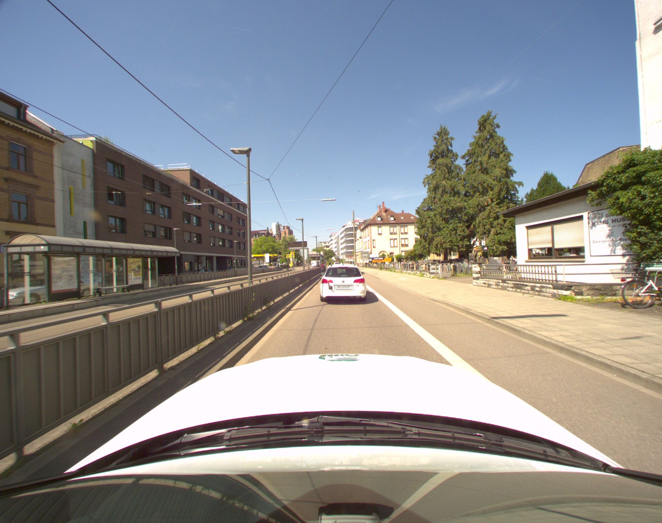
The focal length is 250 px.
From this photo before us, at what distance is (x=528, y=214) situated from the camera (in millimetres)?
11147

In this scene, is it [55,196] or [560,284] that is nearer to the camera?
[560,284]

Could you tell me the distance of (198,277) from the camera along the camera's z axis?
78.6ft

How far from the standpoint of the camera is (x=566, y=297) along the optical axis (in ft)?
25.0

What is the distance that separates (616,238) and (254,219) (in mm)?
10711

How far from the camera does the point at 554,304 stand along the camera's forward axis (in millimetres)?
6961

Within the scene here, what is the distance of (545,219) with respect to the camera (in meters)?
10.2

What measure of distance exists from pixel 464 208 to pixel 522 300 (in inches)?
846

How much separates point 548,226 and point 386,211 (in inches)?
2441

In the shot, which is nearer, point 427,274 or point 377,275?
point 427,274

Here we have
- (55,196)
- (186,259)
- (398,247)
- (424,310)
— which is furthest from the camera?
(398,247)

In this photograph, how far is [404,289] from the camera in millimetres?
12899

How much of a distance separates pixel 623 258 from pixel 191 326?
36.8 feet

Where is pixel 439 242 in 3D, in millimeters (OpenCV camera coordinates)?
(10518, -1751, 25088)

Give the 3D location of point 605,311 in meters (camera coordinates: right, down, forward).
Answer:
(6.33, 1.20, 5.82)

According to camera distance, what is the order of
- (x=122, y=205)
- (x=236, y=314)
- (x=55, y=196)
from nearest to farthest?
(x=236, y=314) < (x=55, y=196) < (x=122, y=205)

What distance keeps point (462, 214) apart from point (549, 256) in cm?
1685

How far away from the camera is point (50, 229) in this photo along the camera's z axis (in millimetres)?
20135

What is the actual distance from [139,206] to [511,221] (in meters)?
36.3

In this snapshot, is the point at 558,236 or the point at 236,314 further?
the point at 558,236

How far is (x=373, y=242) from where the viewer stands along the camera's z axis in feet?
216

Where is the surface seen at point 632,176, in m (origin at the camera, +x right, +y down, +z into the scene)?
(8.05, -2.22, 6.71)

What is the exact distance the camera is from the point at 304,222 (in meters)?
18.8
